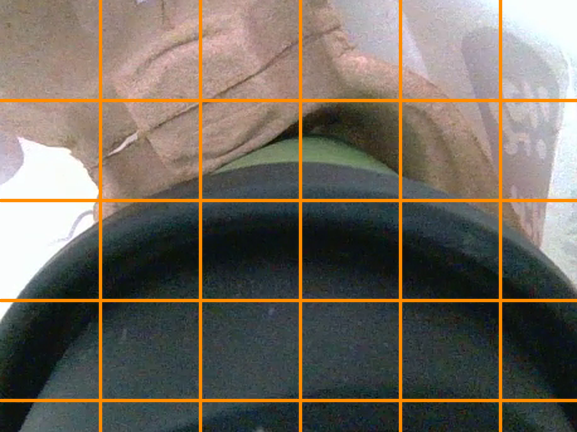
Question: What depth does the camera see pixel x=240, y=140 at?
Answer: Approximately 15.0 cm

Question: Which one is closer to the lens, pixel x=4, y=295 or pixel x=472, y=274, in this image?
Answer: Pixel x=472, y=274

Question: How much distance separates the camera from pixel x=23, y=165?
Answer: Approximately 16.9 cm

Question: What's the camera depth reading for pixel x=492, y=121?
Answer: Approximately 15.2 cm

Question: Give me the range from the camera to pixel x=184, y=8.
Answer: Approximately 14.6 cm

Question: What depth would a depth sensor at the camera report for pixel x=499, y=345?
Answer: Approximately 5.9 cm

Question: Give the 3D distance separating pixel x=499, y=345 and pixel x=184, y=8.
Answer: Approximately 12.8 cm

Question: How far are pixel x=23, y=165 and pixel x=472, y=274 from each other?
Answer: Approximately 15.7 cm

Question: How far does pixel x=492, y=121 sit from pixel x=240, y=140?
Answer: Approximately 7.7 cm

